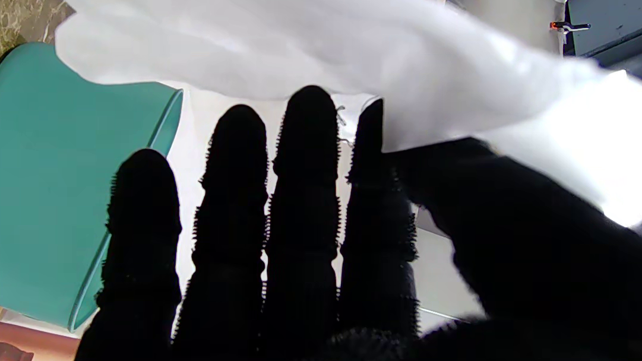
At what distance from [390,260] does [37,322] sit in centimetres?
64.1

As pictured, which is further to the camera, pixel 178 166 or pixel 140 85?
pixel 178 166

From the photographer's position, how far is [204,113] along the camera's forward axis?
65.0 cm

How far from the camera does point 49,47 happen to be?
28.0cm

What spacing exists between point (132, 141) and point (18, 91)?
10.3 centimetres

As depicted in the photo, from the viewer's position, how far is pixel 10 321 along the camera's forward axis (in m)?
0.467

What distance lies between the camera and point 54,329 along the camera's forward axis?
48.9 centimetres

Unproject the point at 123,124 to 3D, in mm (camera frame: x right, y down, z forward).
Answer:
(-182, -52, 283)

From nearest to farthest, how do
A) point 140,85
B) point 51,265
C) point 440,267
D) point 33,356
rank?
point 51,265 < point 140,85 < point 33,356 < point 440,267

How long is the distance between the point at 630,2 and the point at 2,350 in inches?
129.63

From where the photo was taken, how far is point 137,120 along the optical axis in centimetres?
28.8

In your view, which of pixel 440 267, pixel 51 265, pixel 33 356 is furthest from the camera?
pixel 440 267

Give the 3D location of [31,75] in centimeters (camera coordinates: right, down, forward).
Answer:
(-25.8, -9.3, 26.3)

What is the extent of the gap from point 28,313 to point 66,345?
0.347 meters

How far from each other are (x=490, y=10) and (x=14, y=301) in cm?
128.4

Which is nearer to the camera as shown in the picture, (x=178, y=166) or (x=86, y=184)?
(x=86, y=184)

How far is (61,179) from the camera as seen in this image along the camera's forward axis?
0.253m

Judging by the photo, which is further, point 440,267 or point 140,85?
point 440,267

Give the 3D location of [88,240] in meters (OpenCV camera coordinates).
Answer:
(-0.190, 0.050, 0.251)

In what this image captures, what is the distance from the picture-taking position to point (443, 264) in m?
0.838

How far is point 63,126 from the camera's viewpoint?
0.263m

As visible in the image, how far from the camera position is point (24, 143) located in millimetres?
248

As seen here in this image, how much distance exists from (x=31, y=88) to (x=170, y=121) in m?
0.137
